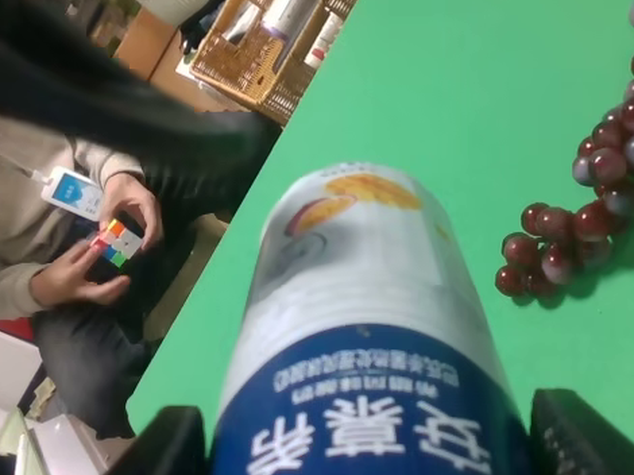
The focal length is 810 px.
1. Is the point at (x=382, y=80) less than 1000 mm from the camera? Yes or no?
yes
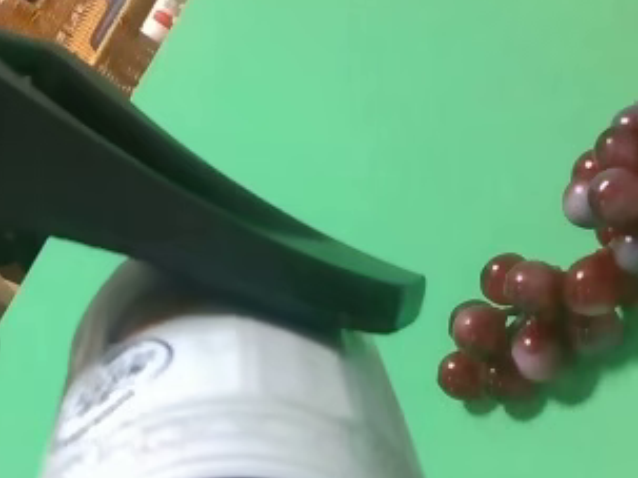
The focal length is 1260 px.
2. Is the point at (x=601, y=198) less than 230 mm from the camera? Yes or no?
no
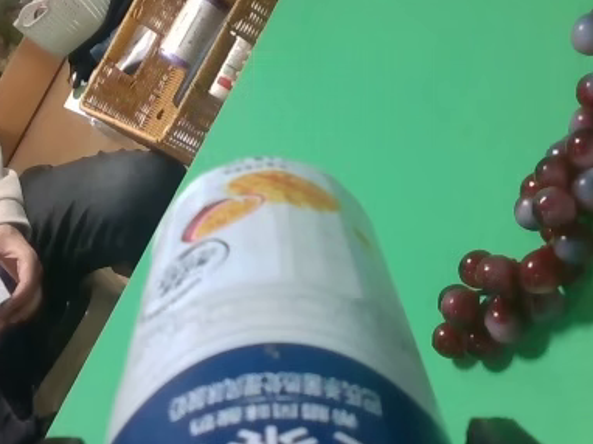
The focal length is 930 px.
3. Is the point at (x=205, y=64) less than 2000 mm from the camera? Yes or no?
yes
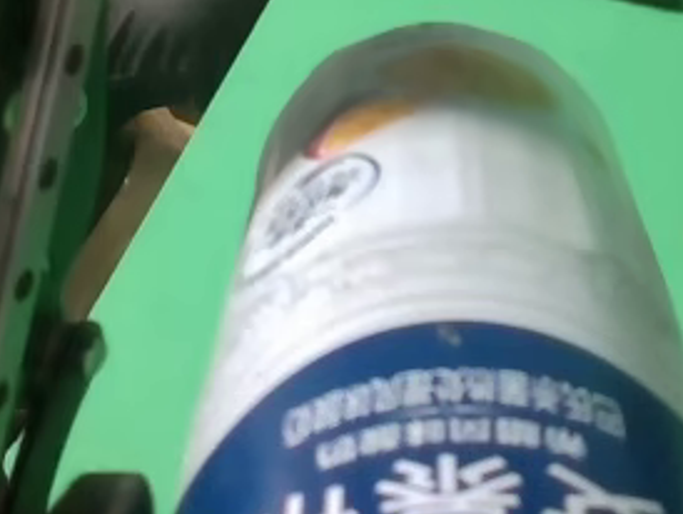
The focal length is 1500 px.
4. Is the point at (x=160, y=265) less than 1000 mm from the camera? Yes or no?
yes
